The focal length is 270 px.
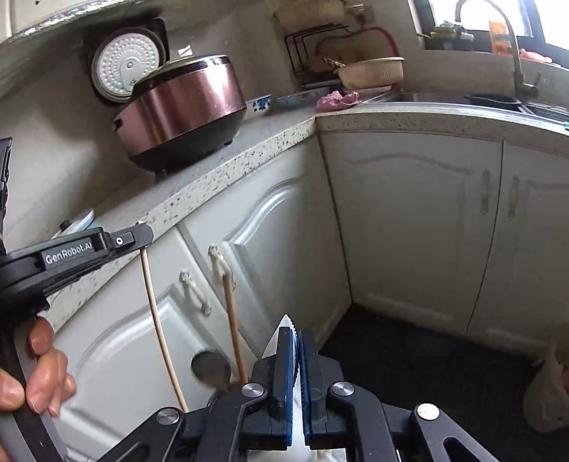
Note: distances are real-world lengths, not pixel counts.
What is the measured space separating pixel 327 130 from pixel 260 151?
218 mm

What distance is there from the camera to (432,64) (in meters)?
0.80

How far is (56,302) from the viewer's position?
0.26m

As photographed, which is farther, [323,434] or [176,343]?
[176,343]

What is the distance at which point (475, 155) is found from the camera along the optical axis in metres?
0.46

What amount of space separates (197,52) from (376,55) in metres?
0.69

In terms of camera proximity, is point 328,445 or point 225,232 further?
point 225,232

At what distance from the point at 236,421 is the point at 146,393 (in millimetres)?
471

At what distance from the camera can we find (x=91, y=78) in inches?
19.43

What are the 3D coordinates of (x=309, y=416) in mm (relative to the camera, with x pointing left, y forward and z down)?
(-7, 67, 55)

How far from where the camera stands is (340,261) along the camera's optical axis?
2.908 feet

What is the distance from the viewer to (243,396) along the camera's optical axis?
7.1 centimetres

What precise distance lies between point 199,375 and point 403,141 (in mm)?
597

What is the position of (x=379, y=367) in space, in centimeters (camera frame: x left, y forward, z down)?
(-32.1, 78.9, 44.9)

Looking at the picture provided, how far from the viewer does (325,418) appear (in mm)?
65

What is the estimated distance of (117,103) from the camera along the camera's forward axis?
0.59 meters

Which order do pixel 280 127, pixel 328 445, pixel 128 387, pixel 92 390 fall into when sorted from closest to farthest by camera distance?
1. pixel 328 445
2. pixel 92 390
3. pixel 128 387
4. pixel 280 127

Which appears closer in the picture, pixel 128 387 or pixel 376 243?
pixel 128 387

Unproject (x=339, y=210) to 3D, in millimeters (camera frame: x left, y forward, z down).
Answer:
(-165, 805, -64)

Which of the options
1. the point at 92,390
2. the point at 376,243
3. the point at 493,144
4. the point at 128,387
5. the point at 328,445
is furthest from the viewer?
the point at 376,243

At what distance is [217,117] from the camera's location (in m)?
0.49

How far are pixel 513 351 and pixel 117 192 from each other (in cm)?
135.9

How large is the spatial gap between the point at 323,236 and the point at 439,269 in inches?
14.03
